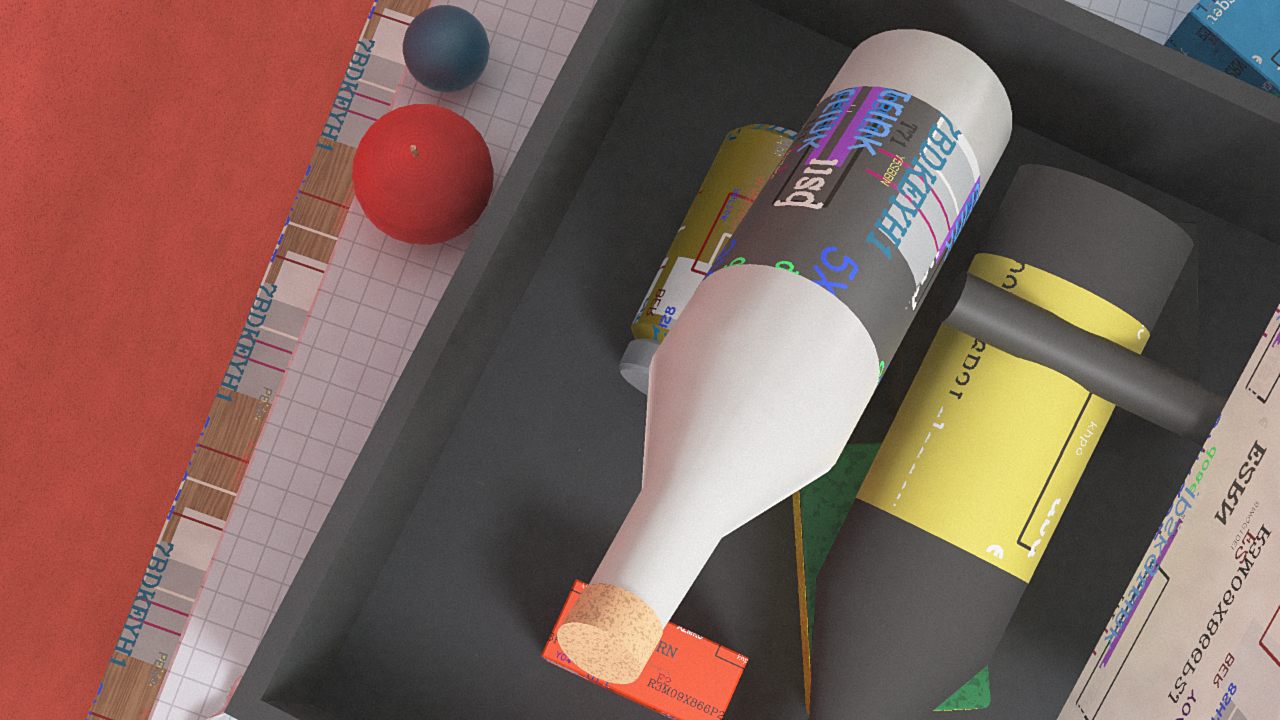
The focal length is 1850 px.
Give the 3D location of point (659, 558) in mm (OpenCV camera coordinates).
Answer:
(6, 65, 607)

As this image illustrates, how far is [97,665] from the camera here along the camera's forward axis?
57.62 inches

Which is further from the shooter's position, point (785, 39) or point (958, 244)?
point (785, 39)

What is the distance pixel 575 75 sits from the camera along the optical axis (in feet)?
2.449

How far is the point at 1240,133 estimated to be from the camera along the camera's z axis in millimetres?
768

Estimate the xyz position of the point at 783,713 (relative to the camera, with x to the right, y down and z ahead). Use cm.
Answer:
(6.3, 15.5, 81.2)

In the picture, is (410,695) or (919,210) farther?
(410,695)

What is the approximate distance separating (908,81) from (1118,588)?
0.834ft

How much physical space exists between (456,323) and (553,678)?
0.593 feet

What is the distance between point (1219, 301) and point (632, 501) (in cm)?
28.4

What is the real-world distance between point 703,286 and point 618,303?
0.175 meters

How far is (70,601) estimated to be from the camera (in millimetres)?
1345

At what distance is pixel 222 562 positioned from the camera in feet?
2.712

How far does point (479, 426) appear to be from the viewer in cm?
83.6

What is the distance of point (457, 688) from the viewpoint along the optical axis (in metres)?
0.813

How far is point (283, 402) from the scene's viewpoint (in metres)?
0.841

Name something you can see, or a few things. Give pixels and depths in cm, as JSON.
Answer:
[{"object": "ball", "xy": [446, 48], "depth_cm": 83.4}]

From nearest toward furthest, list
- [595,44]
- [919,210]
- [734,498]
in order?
1. [734,498]
2. [919,210]
3. [595,44]
